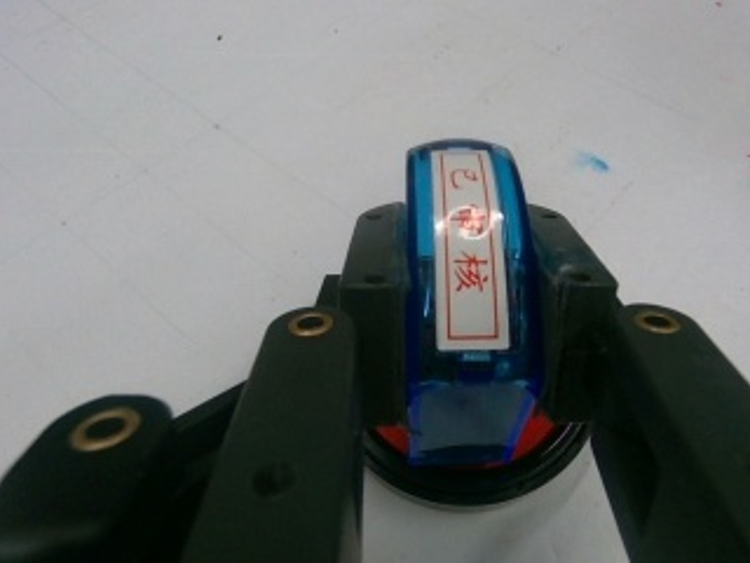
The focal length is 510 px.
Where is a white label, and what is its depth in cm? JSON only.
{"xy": [469, 266], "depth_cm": 8.8}
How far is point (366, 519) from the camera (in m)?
0.118
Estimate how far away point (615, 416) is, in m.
0.078
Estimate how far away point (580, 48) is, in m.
0.218
